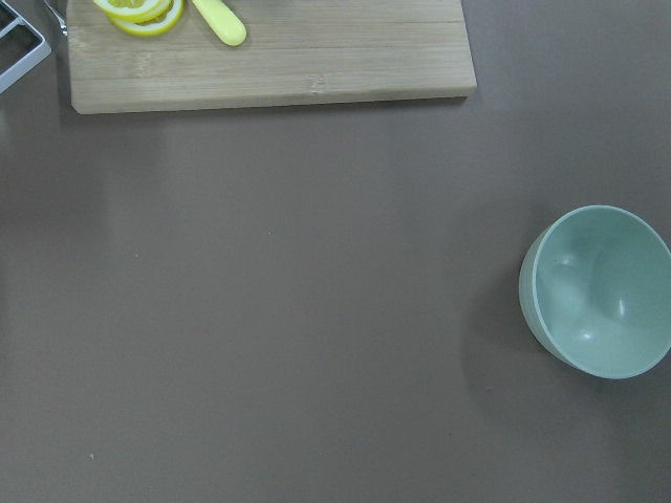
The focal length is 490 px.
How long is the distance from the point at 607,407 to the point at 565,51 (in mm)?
335

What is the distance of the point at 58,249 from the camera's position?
1.174 ft

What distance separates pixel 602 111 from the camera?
1.550ft

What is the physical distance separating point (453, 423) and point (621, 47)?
1.337 feet

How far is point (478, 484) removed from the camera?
39.0cm

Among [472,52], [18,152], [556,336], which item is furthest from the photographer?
[472,52]

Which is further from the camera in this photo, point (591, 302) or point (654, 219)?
point (654, 219)

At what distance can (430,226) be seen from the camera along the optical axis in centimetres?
41.8

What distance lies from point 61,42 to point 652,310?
527 mm

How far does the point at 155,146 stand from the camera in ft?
1.260

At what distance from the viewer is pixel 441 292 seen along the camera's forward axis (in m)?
0.410

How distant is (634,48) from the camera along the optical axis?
0.493 meters

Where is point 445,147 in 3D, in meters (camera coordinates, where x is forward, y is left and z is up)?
(0.433, -0.097, 0.095)

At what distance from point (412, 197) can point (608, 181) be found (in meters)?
0.197

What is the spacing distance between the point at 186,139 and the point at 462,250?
0.811ft

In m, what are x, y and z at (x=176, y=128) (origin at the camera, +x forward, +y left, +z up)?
(0.389, 0.127, 0.101)

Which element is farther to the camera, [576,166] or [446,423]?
[576,166]

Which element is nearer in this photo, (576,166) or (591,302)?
(591,302)

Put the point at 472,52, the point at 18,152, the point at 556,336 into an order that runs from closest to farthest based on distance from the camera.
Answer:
1. the point at 18,152
2. the point at 556,336
3. the point at 472,52

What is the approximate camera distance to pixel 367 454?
37.7cm

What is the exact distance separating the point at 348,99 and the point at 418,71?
0.220 feet

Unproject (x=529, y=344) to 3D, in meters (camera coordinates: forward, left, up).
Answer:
(0.418, -0.166, -0.077)

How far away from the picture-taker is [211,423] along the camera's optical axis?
0.359 metres
